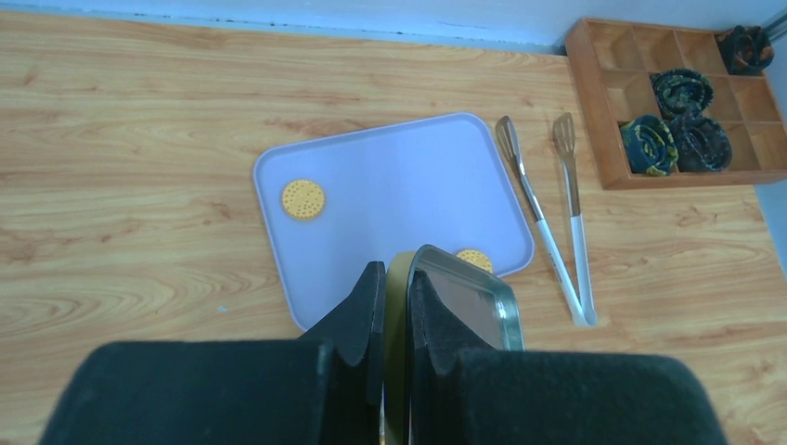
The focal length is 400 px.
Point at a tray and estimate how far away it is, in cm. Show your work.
Location: (411, 176)
Edge pixels: (271, 243), (508, 179)
Span in the image = √((508 - 271)² + (243 - 179)²) = 245 px
Physical span ≈ 31.0 cm
Depth = focal length × physical span / span in the image = 400 × 31.0 / 245 = 50.6 cm
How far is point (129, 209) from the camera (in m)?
0.41
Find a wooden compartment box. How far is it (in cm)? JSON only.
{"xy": [621, 51], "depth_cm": 64.0}
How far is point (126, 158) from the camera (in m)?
0.43
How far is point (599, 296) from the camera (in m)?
0.53
